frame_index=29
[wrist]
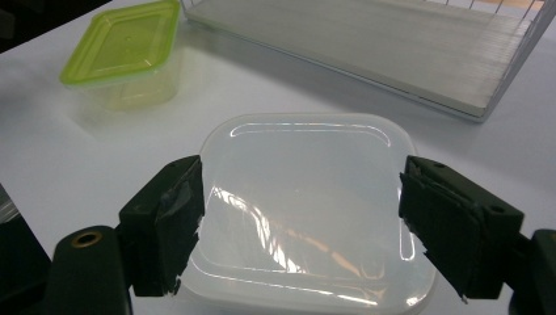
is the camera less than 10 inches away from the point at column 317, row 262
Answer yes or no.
Yes.
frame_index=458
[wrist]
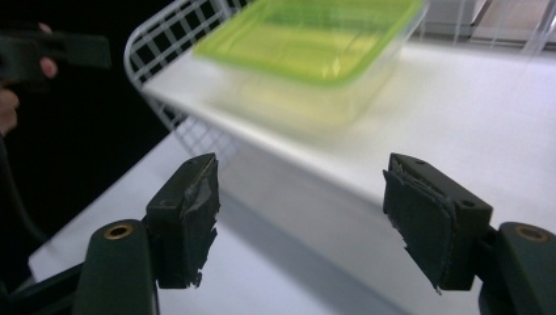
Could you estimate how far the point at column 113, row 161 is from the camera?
Depth: 38.6 inches.
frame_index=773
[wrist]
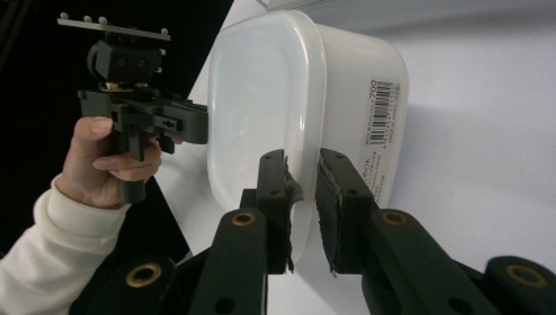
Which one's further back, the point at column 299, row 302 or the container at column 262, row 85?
The point at column 299, row 302 is more distant.
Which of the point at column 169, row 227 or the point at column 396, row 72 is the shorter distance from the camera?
The point at column 396, row 72 is in front.
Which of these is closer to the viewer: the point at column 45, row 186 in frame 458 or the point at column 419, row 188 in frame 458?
The point at column 419, row 188 in frame 458 is closer to the camera.
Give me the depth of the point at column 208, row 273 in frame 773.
It's about 2.1 inches away.
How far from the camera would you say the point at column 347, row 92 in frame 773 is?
That's 4.5 inches.
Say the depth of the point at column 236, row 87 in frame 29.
The camera is 12.2 inches from the point at column 236, row 87 in frame 29.
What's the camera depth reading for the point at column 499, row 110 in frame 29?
Looks like 9.6 inches.
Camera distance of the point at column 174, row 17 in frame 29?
Estimated at 12.6 inches.
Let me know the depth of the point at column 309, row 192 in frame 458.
Maybe 15.8 inches.
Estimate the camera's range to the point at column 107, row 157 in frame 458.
Depth: 38.0 inches.
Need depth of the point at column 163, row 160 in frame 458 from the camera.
Close to 22.2 inches.
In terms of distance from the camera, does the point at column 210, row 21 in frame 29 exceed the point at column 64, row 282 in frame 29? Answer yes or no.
Yes.
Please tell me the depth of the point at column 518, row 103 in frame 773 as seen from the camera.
Roughly 5.0 inches from the viewpoint.
